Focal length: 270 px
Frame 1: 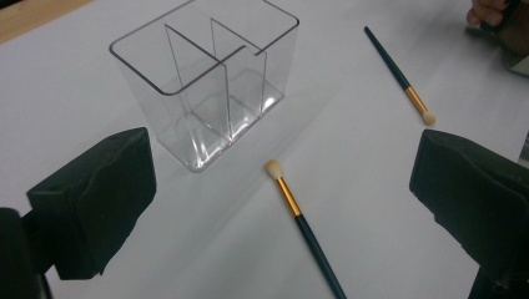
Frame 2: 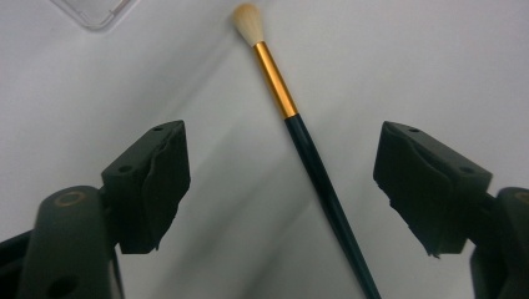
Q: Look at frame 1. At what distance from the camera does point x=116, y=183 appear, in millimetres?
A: about 69 millimetres
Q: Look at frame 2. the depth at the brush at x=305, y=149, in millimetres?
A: about 125 millimetres
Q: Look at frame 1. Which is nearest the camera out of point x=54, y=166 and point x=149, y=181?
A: point x=149, y=181
